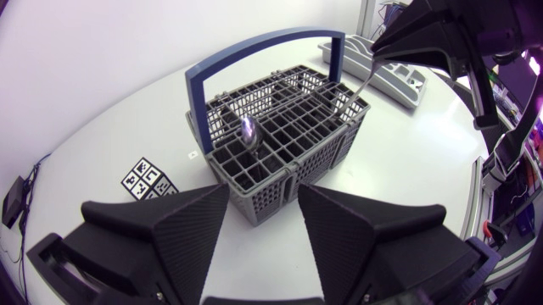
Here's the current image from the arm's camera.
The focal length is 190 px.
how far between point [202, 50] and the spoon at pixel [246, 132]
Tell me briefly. The distance of point [202, 50] from the spoon at pixel [246, 132] is about 570 millimeters.
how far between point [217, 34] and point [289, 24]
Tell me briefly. The distance of point [217, 34] from point [289, 24] is about 379 millimeters.
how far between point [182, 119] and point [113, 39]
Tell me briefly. The distance of point [182, 119] from point [113, 39] is about 353 millimeters.
